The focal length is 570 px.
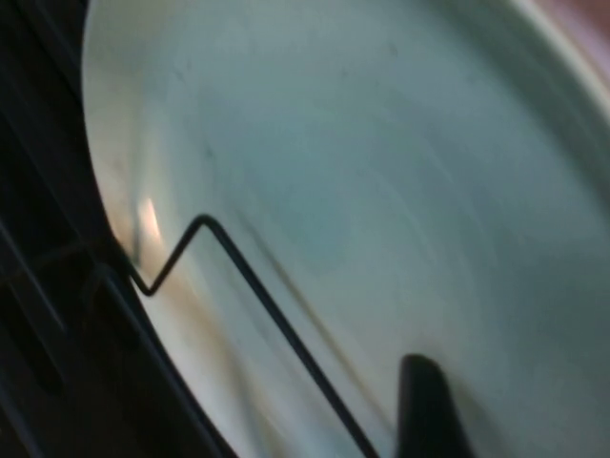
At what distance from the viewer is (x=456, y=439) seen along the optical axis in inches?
3.29

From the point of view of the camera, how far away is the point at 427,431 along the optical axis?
85mm
